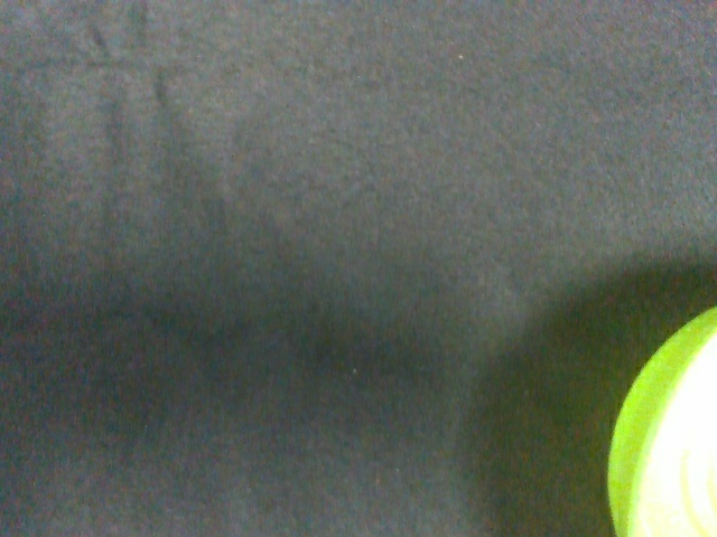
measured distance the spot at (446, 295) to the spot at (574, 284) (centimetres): 3.4
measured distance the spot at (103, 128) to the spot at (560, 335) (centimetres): 13.5
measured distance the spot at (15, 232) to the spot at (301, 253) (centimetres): 7.7
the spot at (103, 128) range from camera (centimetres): 18.5
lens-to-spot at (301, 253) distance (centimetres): 18.4
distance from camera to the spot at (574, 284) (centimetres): 18.3
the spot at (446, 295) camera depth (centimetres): 18.3
